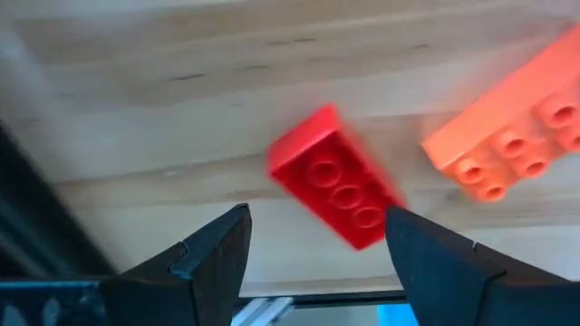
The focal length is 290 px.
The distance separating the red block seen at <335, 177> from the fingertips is 16 millimeters.
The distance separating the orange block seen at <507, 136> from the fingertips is 73 millimeters.
